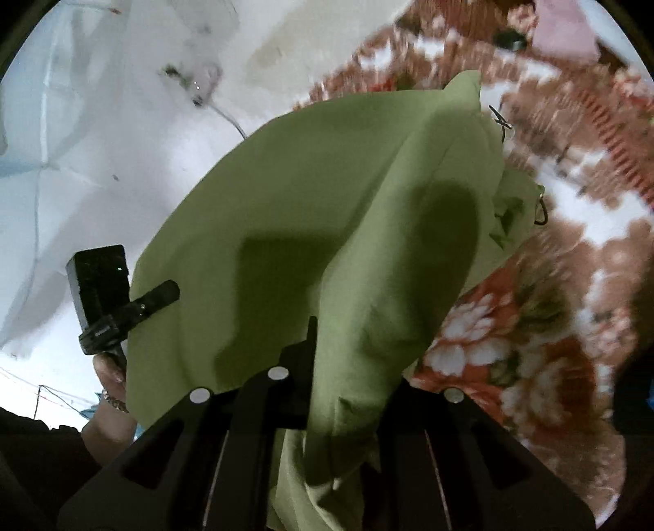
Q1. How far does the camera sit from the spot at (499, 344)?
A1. about 242 mm

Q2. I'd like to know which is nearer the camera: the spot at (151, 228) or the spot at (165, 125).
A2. the spot at (165, 125)

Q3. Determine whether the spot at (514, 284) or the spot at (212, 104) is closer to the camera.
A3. the spot at (514, 284)

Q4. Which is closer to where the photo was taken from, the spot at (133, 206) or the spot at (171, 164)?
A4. the spot at (171, 164)

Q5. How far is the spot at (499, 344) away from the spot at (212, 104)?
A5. about 1106 mm

